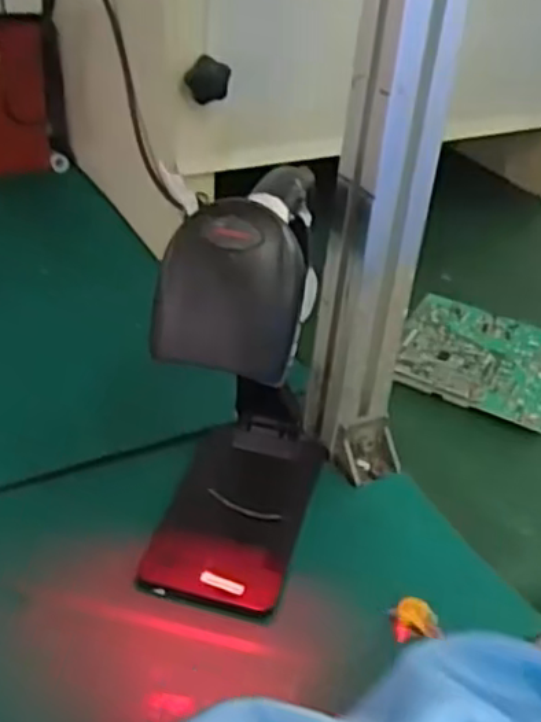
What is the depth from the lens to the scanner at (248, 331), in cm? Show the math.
Edges: (282, 165), (256, 616)
Actual size across the line of sight ≈ 24.9 cm
Size in pixels = √((282 − 256)² + (616 − 165)²) = 452 px
Focal length ≈ 840 px
Depth = focal length × actual size ÷ size in pixels = 840 × 24.9 ÷ 452 = 46.3 cm
